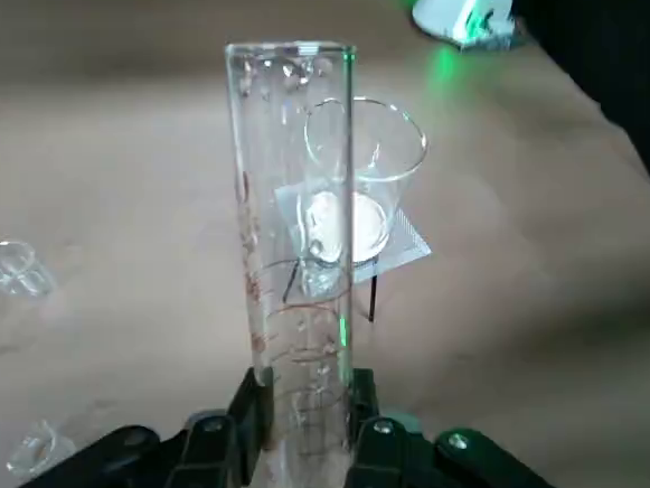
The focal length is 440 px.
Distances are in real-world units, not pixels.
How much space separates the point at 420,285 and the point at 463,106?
0.388 m

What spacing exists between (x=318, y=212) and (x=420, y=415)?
408 millimetres

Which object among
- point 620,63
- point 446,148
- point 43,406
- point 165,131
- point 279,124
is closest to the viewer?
point 279,124

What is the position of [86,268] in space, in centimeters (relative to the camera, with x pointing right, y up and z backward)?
(-28.0, -2.8, -51.4)

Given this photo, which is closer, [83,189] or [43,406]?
[43,406]

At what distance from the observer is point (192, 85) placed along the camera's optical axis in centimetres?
71.2

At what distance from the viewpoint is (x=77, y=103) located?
25.96 inches

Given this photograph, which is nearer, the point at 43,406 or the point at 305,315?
the point at 305,315

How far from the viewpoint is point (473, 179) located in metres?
0.670

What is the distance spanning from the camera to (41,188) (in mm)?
568

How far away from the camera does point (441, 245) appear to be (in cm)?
59.3

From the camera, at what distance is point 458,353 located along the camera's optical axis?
51.0 cm

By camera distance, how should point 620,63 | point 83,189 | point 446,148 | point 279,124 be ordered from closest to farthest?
point 279,124 → point 83,189 → point 446,148 → point 620,63

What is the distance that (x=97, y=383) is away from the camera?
1.462 feet

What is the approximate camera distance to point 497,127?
74.8 centimetres

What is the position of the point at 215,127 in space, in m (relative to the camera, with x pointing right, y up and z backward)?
(-0.167, 0.178, -0.667)

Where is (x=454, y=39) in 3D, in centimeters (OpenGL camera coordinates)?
(26.0, 40.9, -86.3)

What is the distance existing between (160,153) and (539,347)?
1.869 ft

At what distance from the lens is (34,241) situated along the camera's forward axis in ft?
1.723

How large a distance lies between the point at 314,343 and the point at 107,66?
74.9cm

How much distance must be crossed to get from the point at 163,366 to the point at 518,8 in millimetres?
992

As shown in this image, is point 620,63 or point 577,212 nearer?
point 577,212

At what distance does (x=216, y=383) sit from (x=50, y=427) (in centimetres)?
15.8
